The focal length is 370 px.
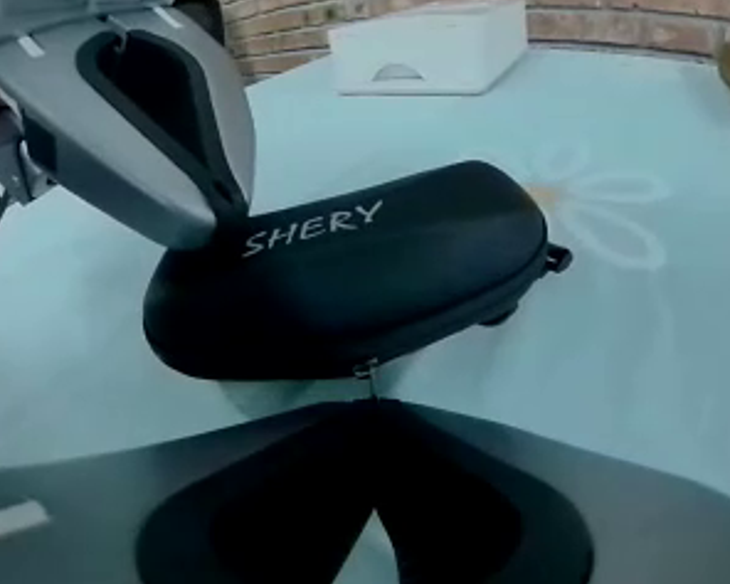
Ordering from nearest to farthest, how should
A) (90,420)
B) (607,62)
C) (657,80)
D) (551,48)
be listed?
(90,420) → (657,80) → (607,62) → (551,48)

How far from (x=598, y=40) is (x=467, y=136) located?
0.427 metres

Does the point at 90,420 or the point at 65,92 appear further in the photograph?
the point at 90,420

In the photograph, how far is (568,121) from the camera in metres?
0.271

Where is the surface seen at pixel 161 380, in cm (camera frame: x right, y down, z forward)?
(-9.3, 4.3, 16.4)

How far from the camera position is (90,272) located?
0.244 metres

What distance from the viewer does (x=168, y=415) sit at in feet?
0.491

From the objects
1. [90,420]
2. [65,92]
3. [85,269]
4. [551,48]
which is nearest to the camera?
[65,92]

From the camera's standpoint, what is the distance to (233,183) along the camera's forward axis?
117 millimetres

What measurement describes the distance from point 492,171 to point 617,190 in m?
0.120

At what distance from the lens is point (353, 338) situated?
0.117m

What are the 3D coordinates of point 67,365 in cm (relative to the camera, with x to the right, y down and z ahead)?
(-16.3, 4.6, 18.0)

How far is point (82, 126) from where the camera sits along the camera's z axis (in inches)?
3.73

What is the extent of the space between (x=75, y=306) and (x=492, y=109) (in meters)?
0.377

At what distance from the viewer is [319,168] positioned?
288mm

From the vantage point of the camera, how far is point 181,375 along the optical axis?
6.46 inches

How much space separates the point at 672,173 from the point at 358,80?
1.165 feet

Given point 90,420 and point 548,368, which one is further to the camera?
point 90,420

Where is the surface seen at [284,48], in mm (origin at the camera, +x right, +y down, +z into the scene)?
(-233, -668, 890)

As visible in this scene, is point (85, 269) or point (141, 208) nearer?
point (141, 208)

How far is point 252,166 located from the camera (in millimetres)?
126

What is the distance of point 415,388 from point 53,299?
0.851 ft

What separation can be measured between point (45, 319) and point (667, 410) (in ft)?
1.101
